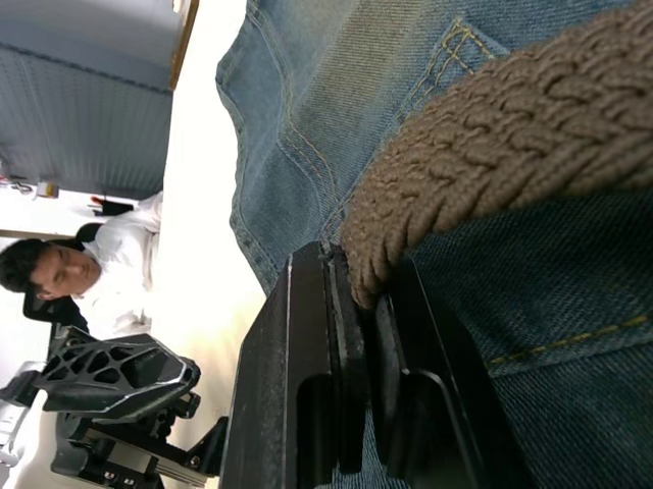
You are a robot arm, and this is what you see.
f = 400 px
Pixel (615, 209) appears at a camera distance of 7.3 cm.
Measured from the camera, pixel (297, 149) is 19.7 cm away.
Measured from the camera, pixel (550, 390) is 8.1 cm away.
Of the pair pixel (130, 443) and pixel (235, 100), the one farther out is pixel (235, 100).
